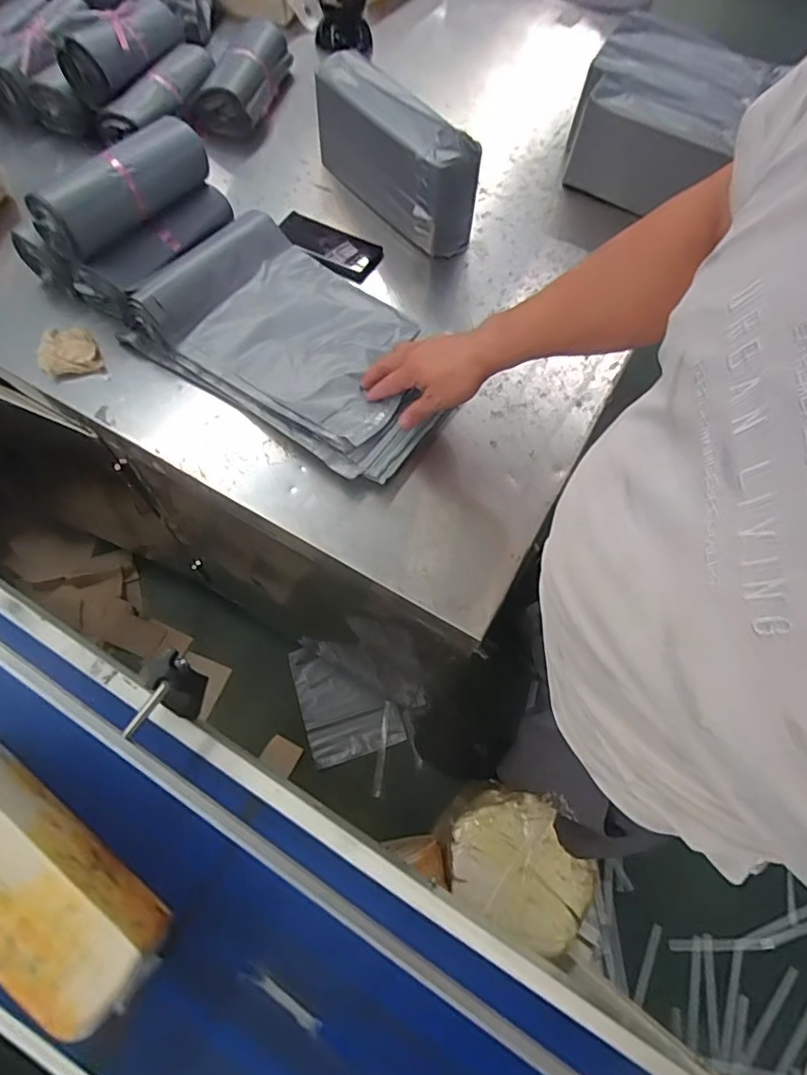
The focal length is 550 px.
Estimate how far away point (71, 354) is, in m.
0.72
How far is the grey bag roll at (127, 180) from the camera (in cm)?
71.5
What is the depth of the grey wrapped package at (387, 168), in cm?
82.7
